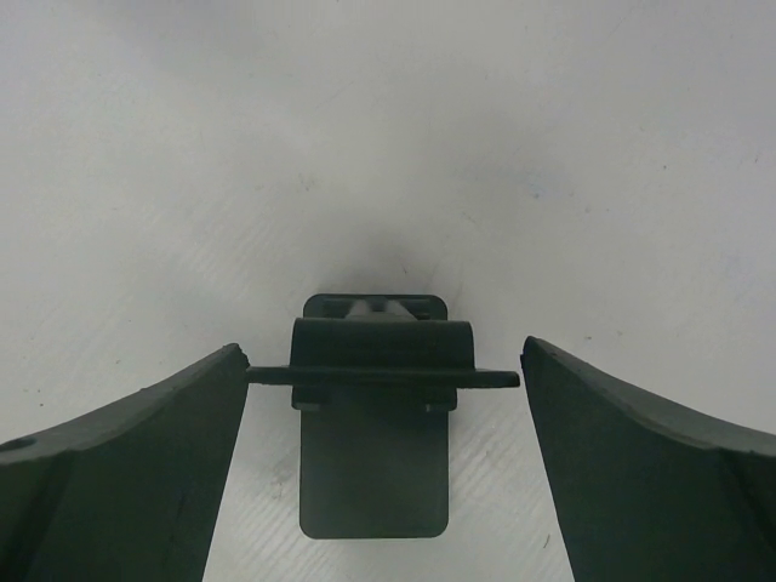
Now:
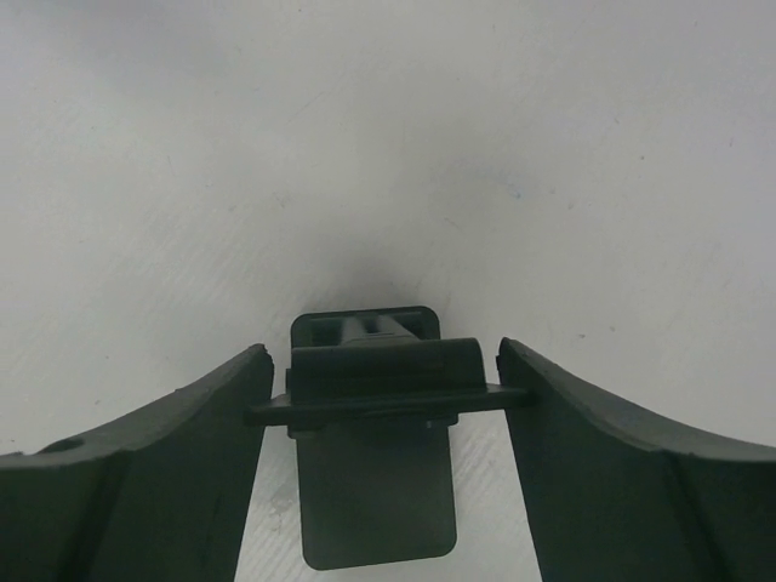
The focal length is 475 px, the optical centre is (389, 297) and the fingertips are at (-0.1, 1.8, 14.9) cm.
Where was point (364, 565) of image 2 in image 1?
[358, 538]
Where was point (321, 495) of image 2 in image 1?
[322, 468]
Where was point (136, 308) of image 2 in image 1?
[160, 277]
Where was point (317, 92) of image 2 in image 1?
[347, 81]
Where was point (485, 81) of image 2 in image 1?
[513, 81]
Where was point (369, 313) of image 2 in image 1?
[379, 297]
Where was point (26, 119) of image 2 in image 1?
[72, 90]
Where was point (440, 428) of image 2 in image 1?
[439, 413]
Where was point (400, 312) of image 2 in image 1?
[409, 298]
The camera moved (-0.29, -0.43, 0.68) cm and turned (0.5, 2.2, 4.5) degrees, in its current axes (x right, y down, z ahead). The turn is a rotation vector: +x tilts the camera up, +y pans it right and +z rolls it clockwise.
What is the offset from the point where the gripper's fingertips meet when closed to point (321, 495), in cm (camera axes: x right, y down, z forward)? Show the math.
In image 1: (322, 468)
Lens distortion: small
Corrected for the turn = (322, 468) rotated by (-0.5, -2.2, -4.5) degrees = (317, 479)
Parallax in y = 479 − 495 = -16 px
Pixels from centre = 479 − 297 = 182 px
Depth = (focal length × move down − pixels from centre × move ahead) / parallax = (475 × (-0.43) − 182 × 0.68) / (-16) = (-204.25 − 123.76) / (-16) = -328.01 / (-16) = 20.5 cm
Right of the camera = (x − centre x) × depth / focal length = (321 − 389) × 20.5 / 475 = -2.9 cm
Down from the camera = (y − centre y) × depth / focal length = (495 − 297) × 20.5 / 475 = 8.5 cm
Offset = (right, down, depth) − fingertips = (-2.9, 8.5, 20.5) − (-0.1, 1.8, 14.9) = (-2.8, 6.7, 5.6) cm
Would closing now pinch that exact spot? no
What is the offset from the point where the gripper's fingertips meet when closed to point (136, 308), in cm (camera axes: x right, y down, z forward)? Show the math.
In image 1: (160, 277)
Lens distortion: small
Corrected for the turn = (160, 277) rotated by (-0.5, -2.2, -4.5) degrees = (136, 300)
Parallax in y = 300 − 308 = -8 px, too small to triangulate
Estimated depth ≈ 22.0 cm
Right of the camera = (x − centre x) × depth / focal length = (136 − 389) × 22.0 / 475 = -11.7 cm
Down from the camera = (y − centre y) × depth / focal length = (308 − 297) × 22.0 / 475 = 0.5 cm
Offset = (right, down, depth) − fingertips = (-11.7, 0.5, 22.0) − (-0.1, 1.8, 14.9) = (-11.6, -1.3, 7.1) cm
Would closing now pinch that exact spot? no
